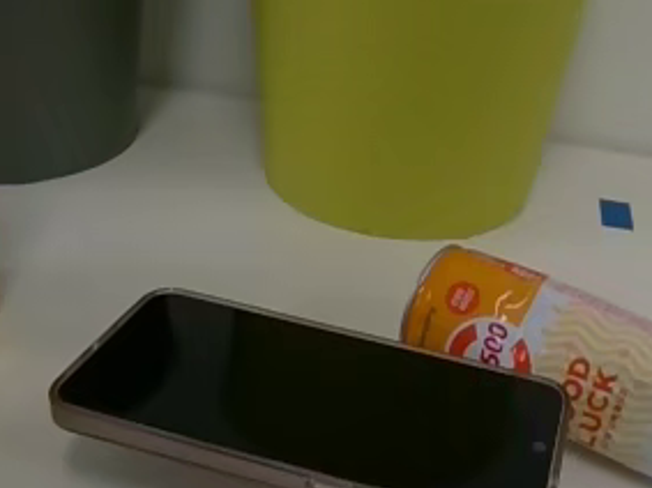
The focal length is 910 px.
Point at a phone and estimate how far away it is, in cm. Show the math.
Position in the image: (349, 417)
Edges: (87, 352), (558, 471)
Size in pixels = sqrt((558 - 87)**2 + (471 - 352)**2) = 486 px
Physical size ~ 16.2 cm
Distance from the camera = focal length * physical size / size in pixels = 910 * 16.2 / 486 = 30.3 cm
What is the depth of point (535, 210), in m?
0.534
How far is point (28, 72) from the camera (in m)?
0.449
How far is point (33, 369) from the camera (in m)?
0.354
